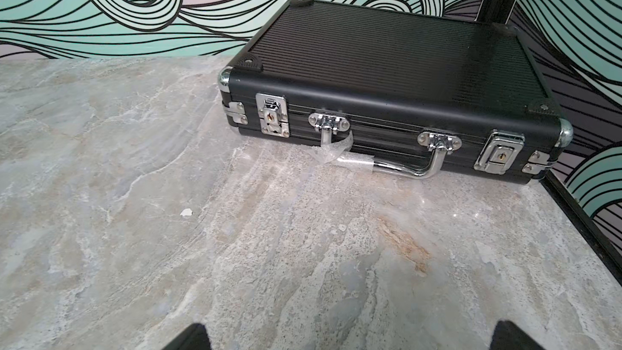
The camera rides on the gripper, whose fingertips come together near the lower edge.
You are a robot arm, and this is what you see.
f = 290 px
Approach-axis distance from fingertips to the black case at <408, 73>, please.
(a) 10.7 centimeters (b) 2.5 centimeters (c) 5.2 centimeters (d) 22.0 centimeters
d
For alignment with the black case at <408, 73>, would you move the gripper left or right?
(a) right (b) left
a
